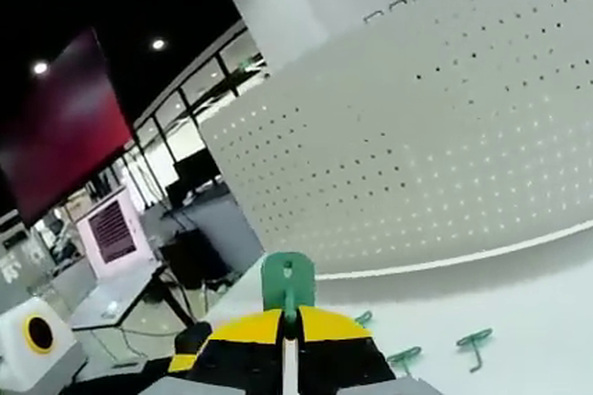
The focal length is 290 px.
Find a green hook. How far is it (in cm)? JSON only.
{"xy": [288, 280], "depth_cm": 13.1}
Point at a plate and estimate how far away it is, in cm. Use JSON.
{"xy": [453, 128], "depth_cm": 32.5}
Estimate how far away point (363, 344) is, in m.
0.076
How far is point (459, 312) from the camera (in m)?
0.300
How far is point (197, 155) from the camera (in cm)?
302.4
